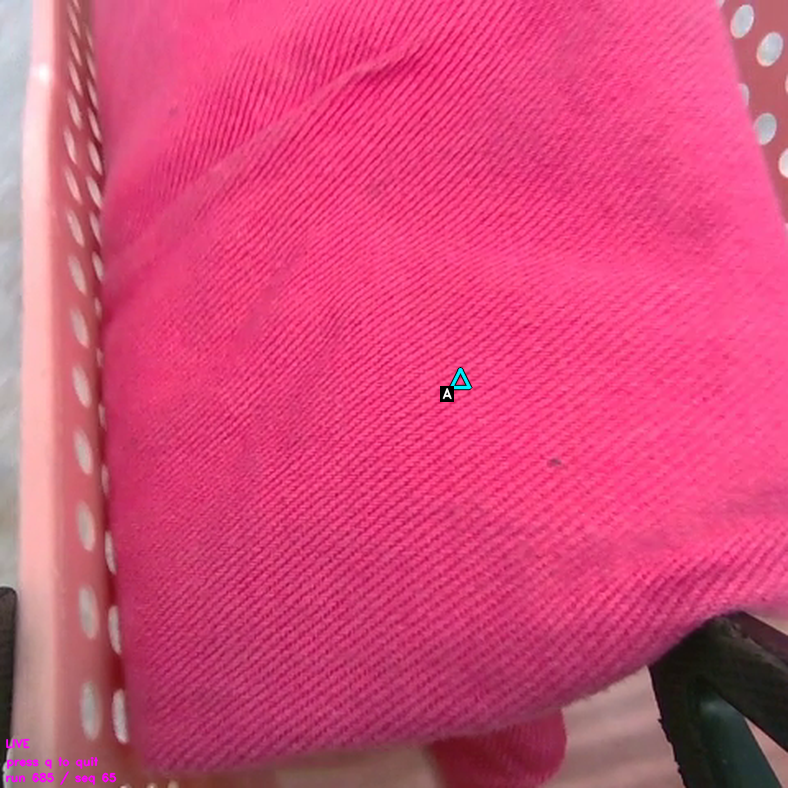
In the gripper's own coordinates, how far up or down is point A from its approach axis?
Up by 3.5 cm.
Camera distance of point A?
8.9 cm.
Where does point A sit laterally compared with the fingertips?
Right by 1.7 cm.
